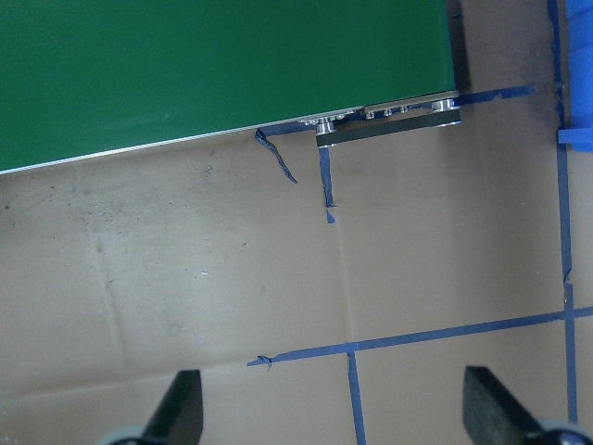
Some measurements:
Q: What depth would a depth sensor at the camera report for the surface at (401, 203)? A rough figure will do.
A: 17 inches.
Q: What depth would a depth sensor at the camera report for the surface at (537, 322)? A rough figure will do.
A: 18 inches.
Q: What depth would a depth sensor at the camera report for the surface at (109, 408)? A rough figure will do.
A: 19 inches.
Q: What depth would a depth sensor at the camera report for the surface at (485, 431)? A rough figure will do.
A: 5 inches.
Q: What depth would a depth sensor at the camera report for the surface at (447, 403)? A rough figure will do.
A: 19 inches.
